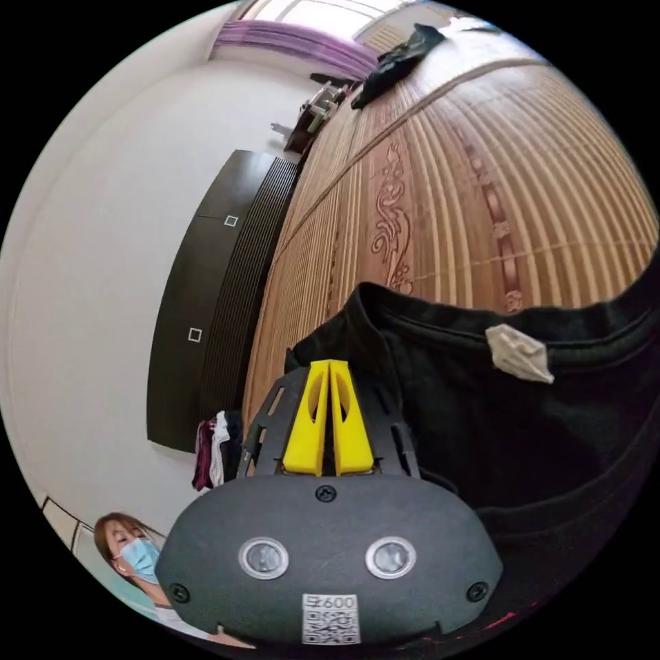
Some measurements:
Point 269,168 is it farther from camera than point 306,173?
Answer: Yes.
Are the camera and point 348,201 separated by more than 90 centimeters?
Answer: No.
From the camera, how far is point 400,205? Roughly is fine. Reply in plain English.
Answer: The range from the camera to point 400,205 is 30 centimeters.
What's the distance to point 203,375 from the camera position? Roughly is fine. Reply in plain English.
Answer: The estimated depth of point 203,375 from the camera is 150 centimeters.
